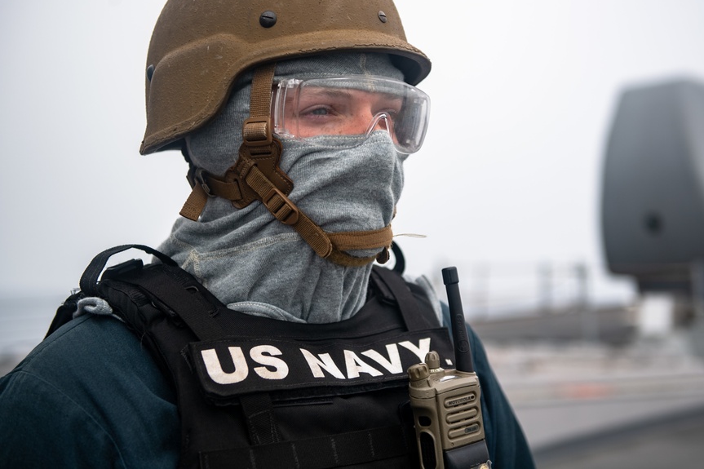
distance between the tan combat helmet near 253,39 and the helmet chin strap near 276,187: 0.15 metres
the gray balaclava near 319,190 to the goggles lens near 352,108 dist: 0.08 metres
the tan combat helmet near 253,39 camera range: 1.05 metres
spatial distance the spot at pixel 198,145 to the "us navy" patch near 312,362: 0.24 metres
